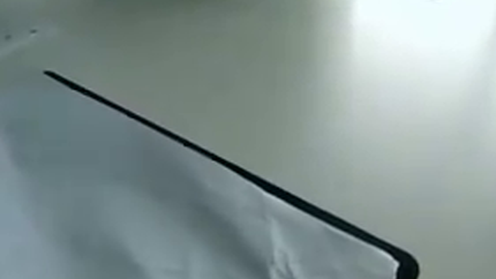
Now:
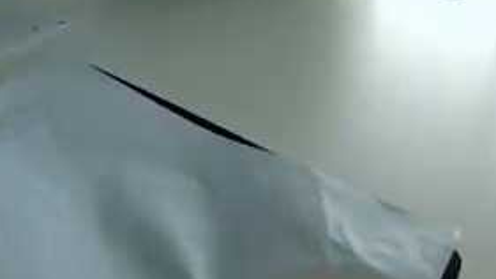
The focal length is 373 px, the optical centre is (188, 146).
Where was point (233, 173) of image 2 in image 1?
[190, 184]
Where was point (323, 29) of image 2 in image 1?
[296, 33]
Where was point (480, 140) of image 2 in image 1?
[456, 143]
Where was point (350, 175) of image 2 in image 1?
[314, 184]
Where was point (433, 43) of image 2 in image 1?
[409, 45]
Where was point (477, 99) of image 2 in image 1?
[453, 101]
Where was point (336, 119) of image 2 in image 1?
[302, 125]
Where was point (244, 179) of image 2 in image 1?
[201, 190]
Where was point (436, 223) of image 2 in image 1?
[405, 232]
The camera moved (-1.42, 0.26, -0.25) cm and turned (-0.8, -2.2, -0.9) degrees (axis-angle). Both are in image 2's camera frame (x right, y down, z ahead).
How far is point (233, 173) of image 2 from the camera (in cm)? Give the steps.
In image 1: (190, 184)
Lens distortion: small
Without the rotation = (190, 184) rotated by (0.8, 2.2, 0.9) degrees = (204, 179)
Shift in x = 204 - 233 = -29 px
Pixels from centre = 204 - 188 = 16 px
Depth = (focal length × move right - pixels from centre × move ahead) / shift = (373 × (-1.42) - 16 × (-0.25)) / (-29) = (-529.66 - (-4)) / (-29) = -525.66 / (-29) = 18.1 cm
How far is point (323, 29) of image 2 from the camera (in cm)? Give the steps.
In image 1: (296, 33)
Lens distortion: too large to triangulate
Estimated depth ≈ 35.9 cm
